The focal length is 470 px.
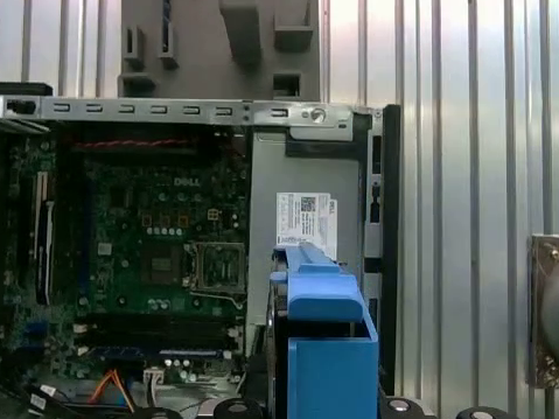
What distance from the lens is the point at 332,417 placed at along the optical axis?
10.8cm

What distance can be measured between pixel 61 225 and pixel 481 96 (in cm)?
44.0

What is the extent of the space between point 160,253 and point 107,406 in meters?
0.14

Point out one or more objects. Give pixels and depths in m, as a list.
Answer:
- disk (323, 369): 0.109 m

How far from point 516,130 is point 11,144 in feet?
1.73

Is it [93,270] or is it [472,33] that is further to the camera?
[472,33]

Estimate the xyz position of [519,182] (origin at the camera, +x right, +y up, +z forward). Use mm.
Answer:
(258, 29, 493)

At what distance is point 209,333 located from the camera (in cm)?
45.8

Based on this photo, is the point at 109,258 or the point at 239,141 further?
the point at 109,258

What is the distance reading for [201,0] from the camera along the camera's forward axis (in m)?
0.48

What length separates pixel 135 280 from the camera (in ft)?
1.53

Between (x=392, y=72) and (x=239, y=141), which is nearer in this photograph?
(x=239, y=141)

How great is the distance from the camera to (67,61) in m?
0.49

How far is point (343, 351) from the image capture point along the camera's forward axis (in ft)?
0.36

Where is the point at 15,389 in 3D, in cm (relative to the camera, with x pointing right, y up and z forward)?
(-23.2, -15.8, 40.8)

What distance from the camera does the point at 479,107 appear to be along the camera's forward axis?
1.619 ft

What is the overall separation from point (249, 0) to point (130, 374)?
13.84 inches

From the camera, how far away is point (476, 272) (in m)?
0.49
